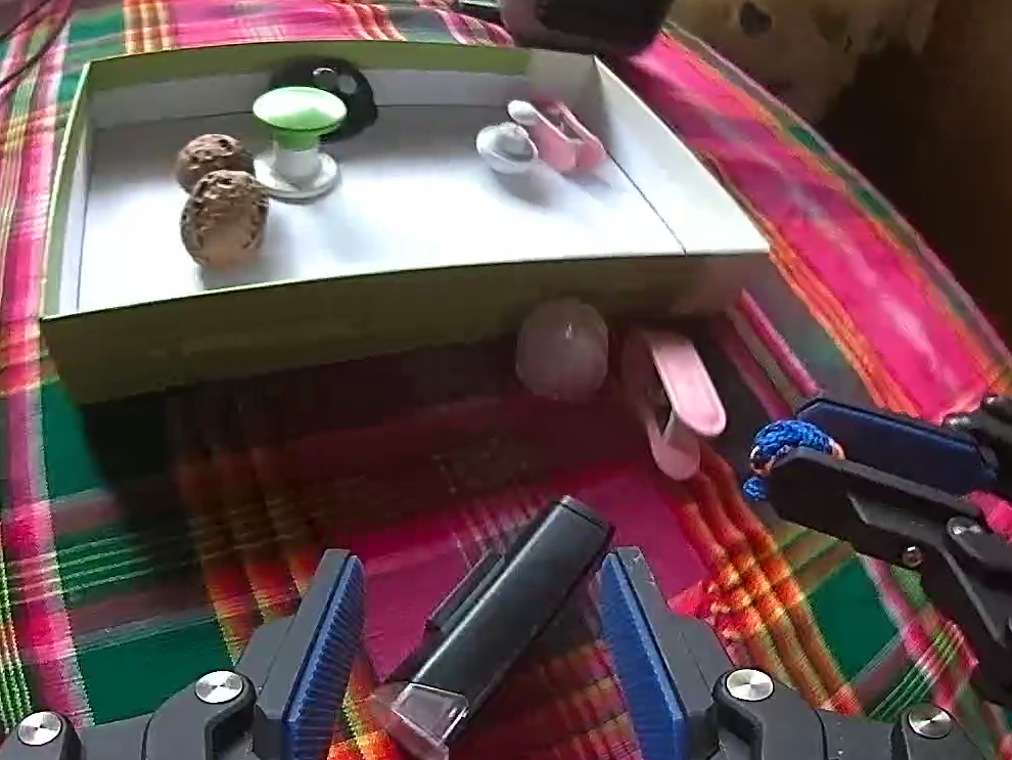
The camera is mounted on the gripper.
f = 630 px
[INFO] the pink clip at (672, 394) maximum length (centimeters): 4.4
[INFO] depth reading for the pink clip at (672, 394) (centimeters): 17.6
